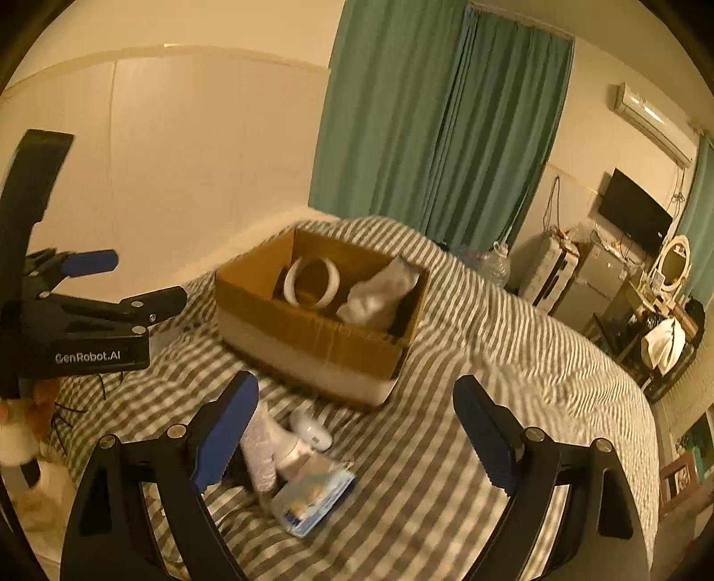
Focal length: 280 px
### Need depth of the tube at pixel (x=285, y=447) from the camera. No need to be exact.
0.23 meters

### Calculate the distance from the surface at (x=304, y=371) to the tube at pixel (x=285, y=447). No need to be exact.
0.09 meters

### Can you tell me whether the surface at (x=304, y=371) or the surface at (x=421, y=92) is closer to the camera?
The surface at (x=304, y=371)

